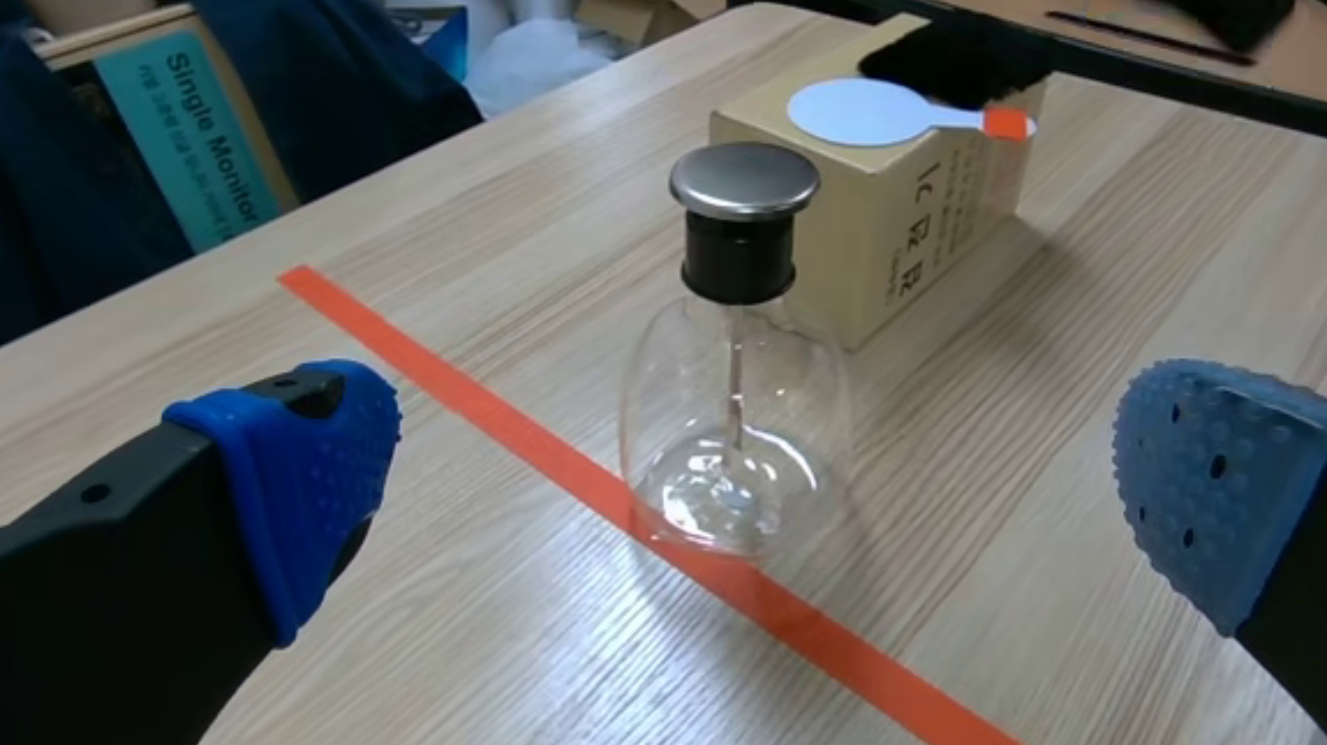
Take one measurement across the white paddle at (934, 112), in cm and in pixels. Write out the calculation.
Physical size ~ 11.6 cm
Edge pixels: (789, 112), (1020, 112)
Size in the image = 1020 - 789 = 231 px
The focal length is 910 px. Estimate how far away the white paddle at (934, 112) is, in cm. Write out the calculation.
Distance = focal length * physical size / size in the image = 910 * 11.6 / 231 = 45.7 cm
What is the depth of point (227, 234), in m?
0.617
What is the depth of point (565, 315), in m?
0.491
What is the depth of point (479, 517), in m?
0.388
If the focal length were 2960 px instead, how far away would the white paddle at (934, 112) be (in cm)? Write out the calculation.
Distance = focal length * physical size / size in the image = 2960 * 11.6 / 231 = 148.6 cm
